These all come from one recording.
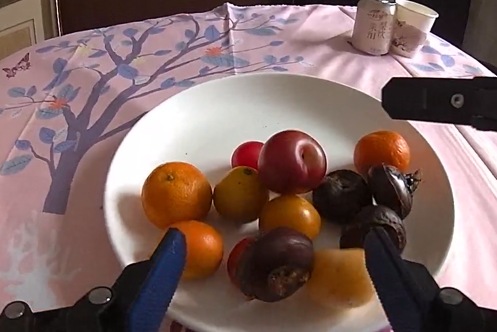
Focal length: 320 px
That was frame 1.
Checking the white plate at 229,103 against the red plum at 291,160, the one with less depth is the red plum.
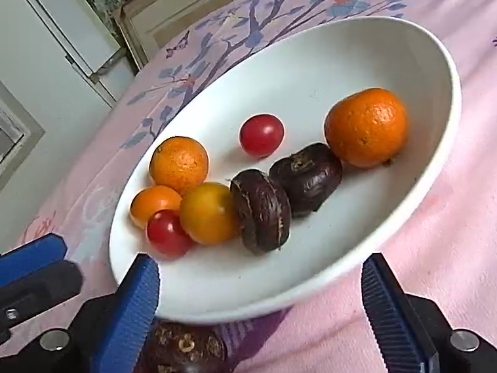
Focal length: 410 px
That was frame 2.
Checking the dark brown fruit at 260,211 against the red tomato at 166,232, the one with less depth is the dark brown fruit.
